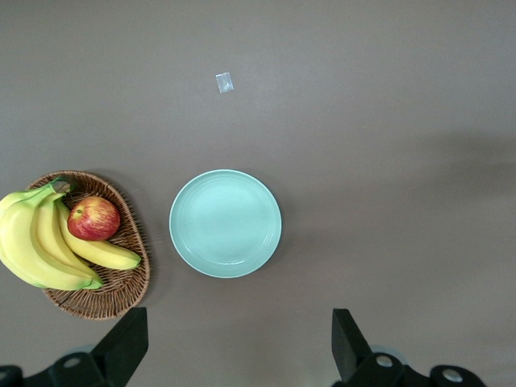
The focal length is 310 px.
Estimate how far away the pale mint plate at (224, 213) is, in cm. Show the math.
Actual span ≈ 19.7 cm
Edge pixels: (169, 223), (280, 223)
Span in the image = 280 - 169 = 111 px
Distance from the camera = focal length * actual span / span in the image = 310 * 19.7 / 111 = 55.0 cm
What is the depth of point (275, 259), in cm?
59.0
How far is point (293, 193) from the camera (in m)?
0.57
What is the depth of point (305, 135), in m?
0.55
